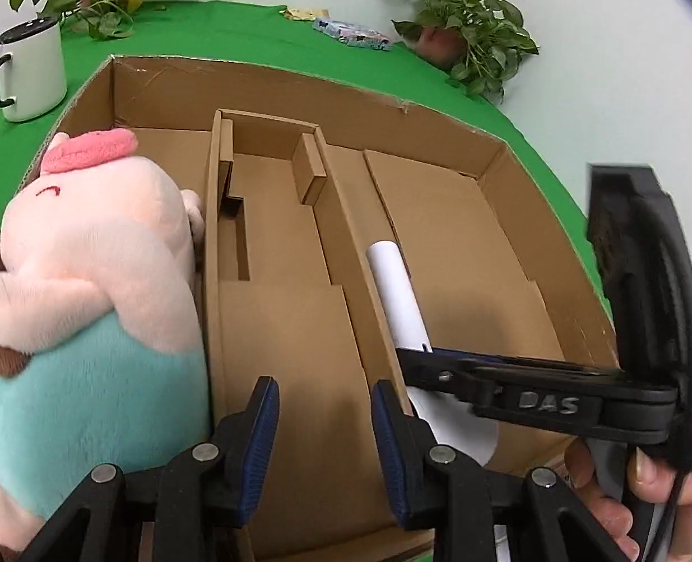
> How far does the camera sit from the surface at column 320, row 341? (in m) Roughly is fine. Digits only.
0.16
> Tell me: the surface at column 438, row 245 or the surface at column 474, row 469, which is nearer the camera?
surface at column 474, row 469
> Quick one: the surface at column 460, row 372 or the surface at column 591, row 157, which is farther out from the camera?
surface at column 591, row 157
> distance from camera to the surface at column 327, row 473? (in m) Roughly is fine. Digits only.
0.13
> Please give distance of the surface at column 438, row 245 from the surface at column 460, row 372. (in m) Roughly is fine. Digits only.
0.19
